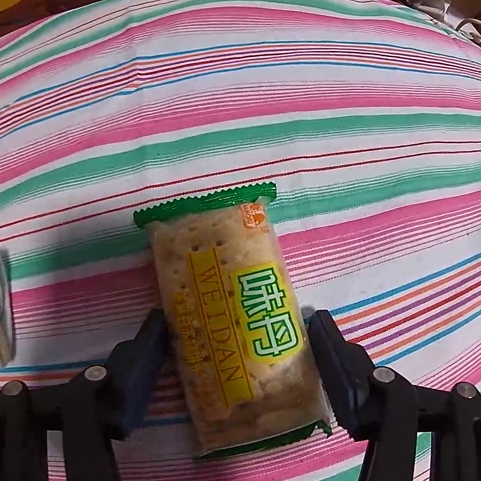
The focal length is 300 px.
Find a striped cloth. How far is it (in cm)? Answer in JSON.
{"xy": [426, 213], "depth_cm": 14.9}
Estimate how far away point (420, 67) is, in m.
0.20
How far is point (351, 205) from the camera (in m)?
0.15
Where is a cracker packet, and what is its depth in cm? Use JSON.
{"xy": [246, 362], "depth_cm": 9.7}
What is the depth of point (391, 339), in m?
0.13
